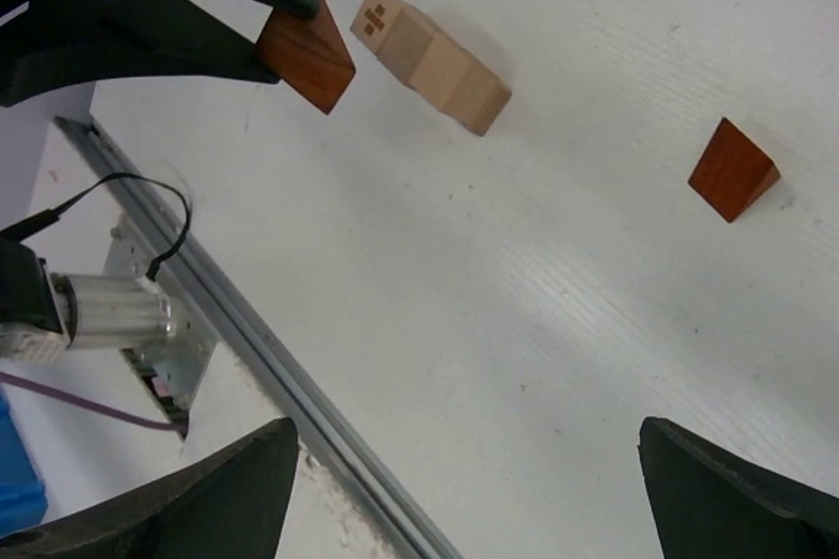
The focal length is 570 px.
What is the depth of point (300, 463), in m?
0.431
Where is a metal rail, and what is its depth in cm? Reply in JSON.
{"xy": [291, 383], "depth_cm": 44.0}
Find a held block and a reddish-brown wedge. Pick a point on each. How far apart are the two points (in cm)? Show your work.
Held block: pixel (308, 57), depth ≈ 26.3 cm
Reddish-brown wedge: pixel (730, 171), depth ≈ 24.3 cm
Gap across the image ≈ 19.6 cm
Depth gap = 26.3 - 24.3 = 2.0 cm
Straight-line distance = √(gap across the image² + depth gap²) = √(19.6² + 2.0²) = 19.7 cm
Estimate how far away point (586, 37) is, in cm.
29.1
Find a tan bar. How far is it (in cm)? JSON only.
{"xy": [432, 60], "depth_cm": 29.5}
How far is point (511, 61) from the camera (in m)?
0.317
